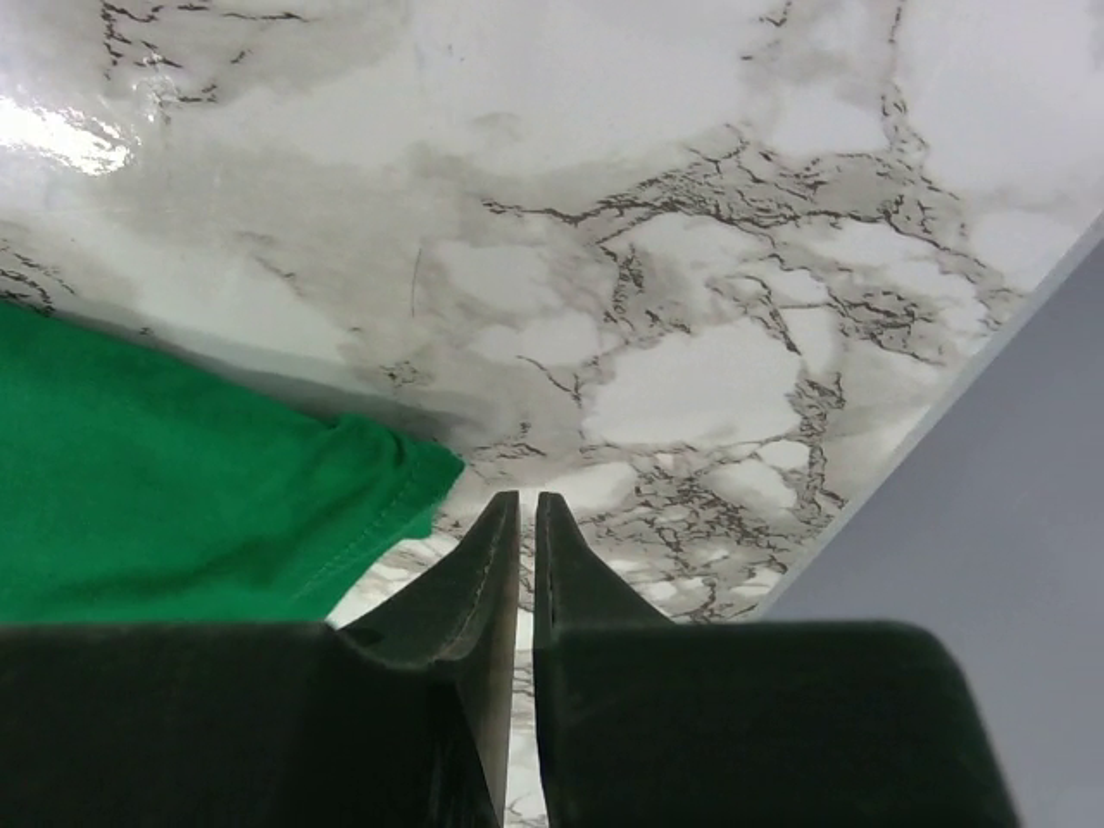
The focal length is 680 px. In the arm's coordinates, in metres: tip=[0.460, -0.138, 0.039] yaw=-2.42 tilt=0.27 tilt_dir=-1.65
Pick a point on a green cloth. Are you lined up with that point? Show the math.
Green cloth: at (169, 495)
Spot straight below the gripper: (513, 442)
Offset right in the picture ≈ -0.075 m
Offset up in the picture ≈ 0.007 m (as if seen from straight overhead; perspective puts the point's pixel below the landing spot)
Picture right, in the arm's axes = (cos(yaw), sin(yaw)) = (cos(-2.42), sin(-2.42)) = (-0.751, -0.661)
Picture up, in the arm's axes = (-sin(yaw), cos(yaw)) = (0.661, -0.751)
Move = offset right × picture right + offset up × picture up = -0.075 × (-0.751, -0.661) + 0.007 × (0.661, -0.751) = (0.061, 0.044) m
Target = tip + move = (0.460, -0.138) + (0.061, 0.044) = (0.521, -0.094) m
Distance to move = √(0.061² + 0.044²) = 0.075 m
Lined up (within 0.02 m)? 0.075 ≥ 0.02, so no
